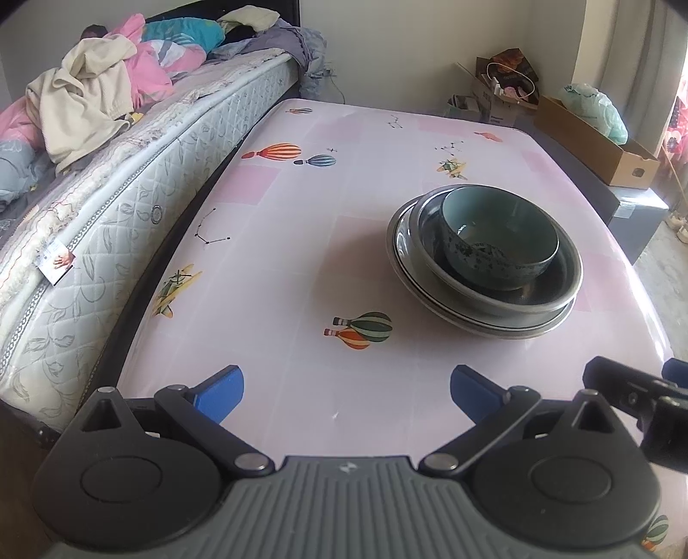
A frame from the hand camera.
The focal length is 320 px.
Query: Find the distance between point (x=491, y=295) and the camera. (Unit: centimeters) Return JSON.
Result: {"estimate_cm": 25.2}
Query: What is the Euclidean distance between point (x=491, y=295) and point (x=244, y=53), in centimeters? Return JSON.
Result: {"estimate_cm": 155.6}
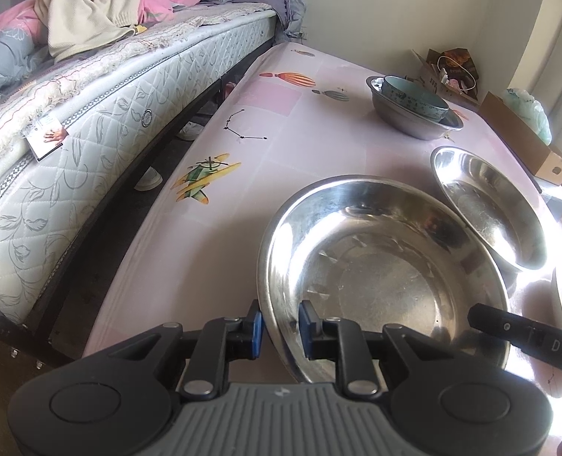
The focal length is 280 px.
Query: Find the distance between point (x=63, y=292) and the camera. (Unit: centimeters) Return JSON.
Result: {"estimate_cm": 36.8}
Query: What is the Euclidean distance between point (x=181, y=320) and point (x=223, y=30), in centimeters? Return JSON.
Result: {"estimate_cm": 93.8}
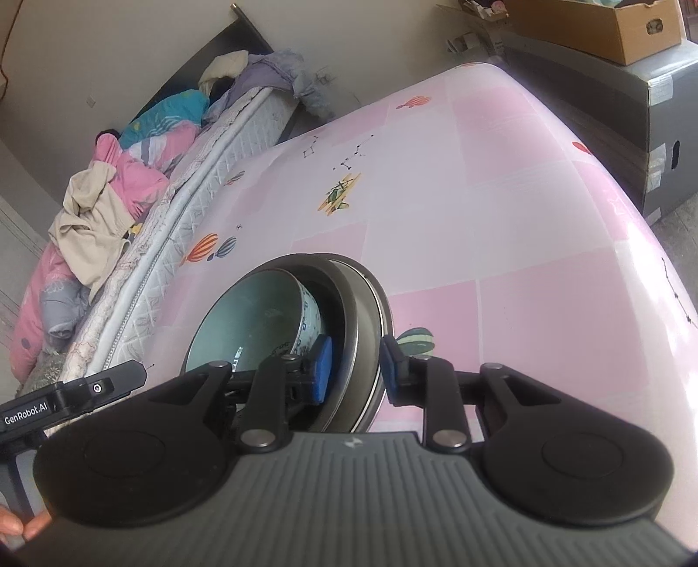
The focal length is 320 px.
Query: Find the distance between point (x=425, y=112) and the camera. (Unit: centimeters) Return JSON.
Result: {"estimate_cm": 41.1}
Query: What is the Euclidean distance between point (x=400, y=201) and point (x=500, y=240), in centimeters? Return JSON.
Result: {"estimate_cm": 12.0}
